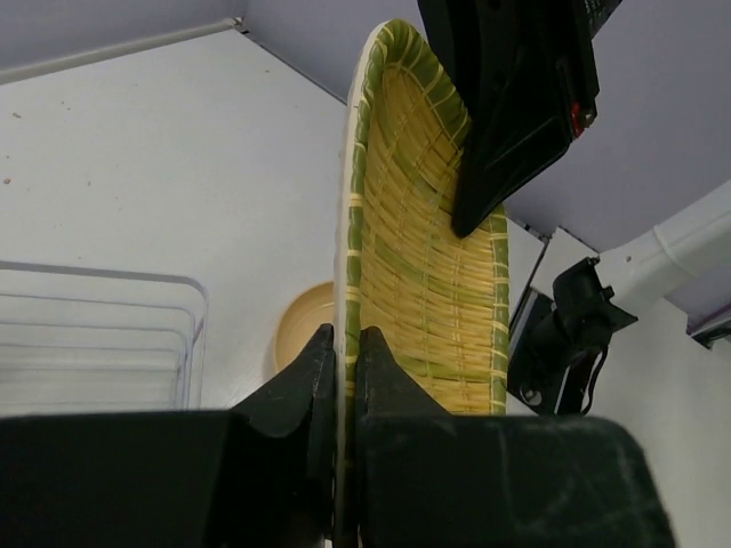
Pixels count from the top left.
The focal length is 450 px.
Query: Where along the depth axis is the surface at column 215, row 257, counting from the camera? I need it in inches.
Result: ~20.1 inches
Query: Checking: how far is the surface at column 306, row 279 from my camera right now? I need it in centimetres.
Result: ~53.6 centimetres
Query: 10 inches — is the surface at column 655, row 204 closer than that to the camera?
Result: no
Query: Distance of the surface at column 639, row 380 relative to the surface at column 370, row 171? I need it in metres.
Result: ~0.611 metres
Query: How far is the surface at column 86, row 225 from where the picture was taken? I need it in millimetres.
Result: ~476 millimetres
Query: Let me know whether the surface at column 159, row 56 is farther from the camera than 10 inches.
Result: yes
